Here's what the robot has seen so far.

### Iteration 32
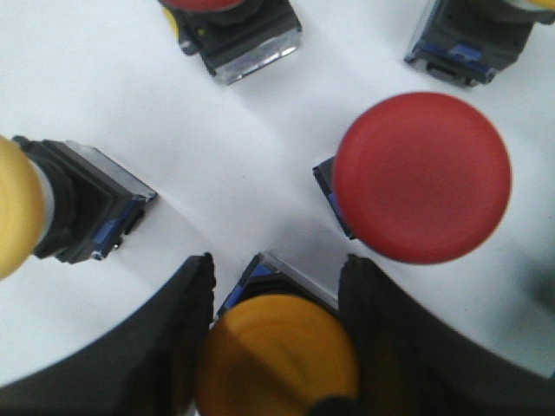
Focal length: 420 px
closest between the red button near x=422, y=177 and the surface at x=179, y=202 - the red button near x=422, y=177
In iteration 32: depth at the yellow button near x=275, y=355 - 0.10 m
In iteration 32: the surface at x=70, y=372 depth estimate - 0.07 m

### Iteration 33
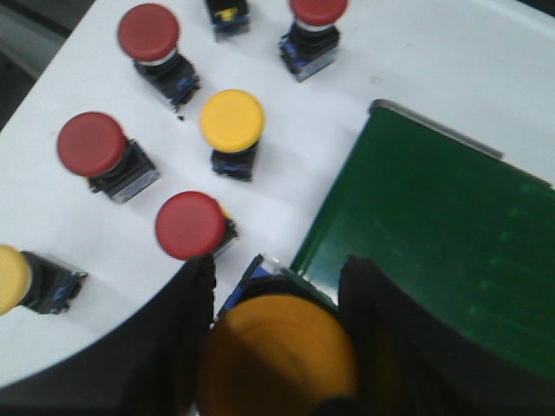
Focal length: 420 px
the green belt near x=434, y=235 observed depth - 0.24 m
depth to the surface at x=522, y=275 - 0.24 m

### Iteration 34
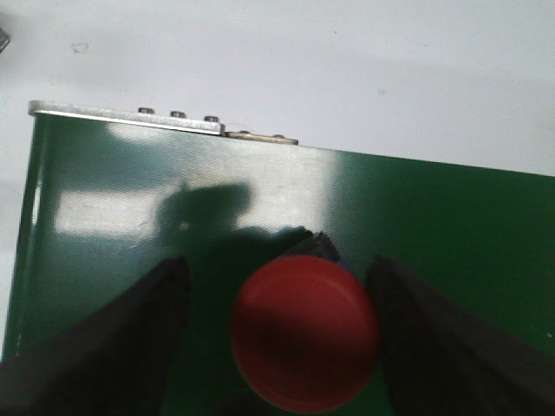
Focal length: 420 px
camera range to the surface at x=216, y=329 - 0.18 m
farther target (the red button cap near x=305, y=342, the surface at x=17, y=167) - the surface at x=17, y=167
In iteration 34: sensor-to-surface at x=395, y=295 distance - 0.10 m
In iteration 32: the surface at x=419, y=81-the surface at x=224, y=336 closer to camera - the surface at x=224, y=336

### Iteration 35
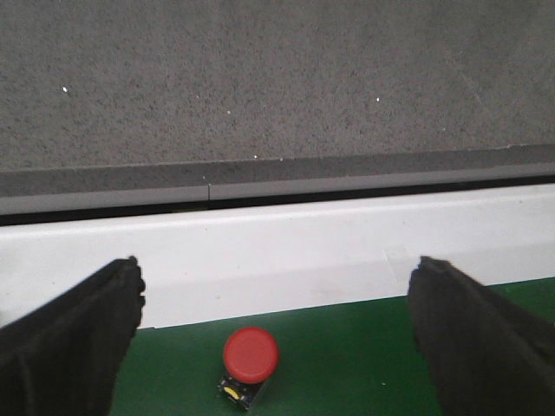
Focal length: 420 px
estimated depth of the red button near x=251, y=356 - 0.30 m
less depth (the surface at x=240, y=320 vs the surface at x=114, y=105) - the surface at x=240, y=320
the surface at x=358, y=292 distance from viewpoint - 0.49 m
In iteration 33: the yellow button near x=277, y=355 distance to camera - 0.10 m

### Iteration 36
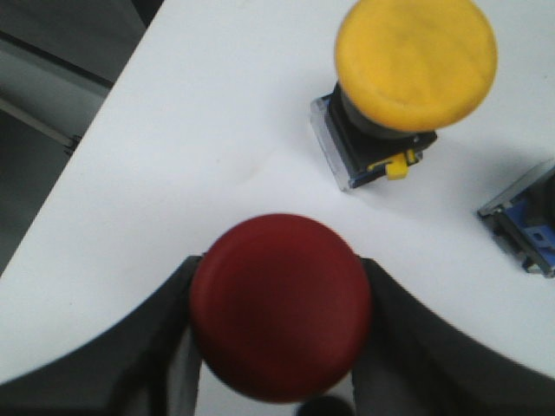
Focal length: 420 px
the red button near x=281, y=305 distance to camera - 0.09 m
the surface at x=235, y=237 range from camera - 0.10 m
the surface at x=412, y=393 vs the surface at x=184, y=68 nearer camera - the surface at x=412, y=393

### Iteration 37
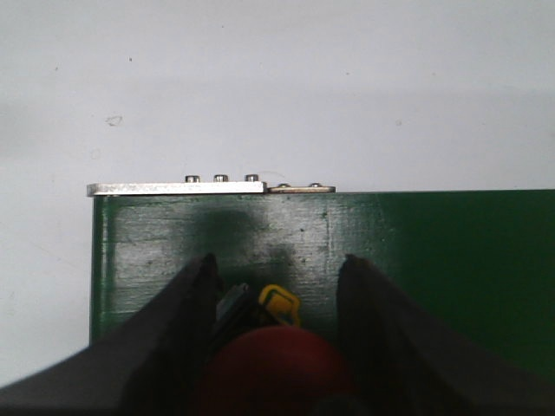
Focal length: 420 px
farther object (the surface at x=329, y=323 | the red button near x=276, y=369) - the surface at x=329, y=323
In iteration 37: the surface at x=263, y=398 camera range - 0.10 m
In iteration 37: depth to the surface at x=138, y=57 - 0.27 m
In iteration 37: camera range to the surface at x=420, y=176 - 0.28 m
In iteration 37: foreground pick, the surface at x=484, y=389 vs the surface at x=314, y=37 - the surface at x=484, y=389
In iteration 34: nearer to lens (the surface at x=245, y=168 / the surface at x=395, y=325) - the surface at x=395, y=325
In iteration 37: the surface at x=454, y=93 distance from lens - 0.29 m
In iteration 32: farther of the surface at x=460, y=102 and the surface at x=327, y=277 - the surface at x=327, y=277
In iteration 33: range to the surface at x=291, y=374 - 0.10 m
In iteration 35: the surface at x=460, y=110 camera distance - 0.58 m
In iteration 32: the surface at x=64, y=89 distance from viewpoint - 0.17 m
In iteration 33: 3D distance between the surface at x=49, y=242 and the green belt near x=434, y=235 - 0.26 m
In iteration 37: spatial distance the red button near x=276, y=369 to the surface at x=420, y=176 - 0.20 m
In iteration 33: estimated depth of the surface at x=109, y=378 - 0.06 m
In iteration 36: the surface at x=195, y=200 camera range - 0.17 m
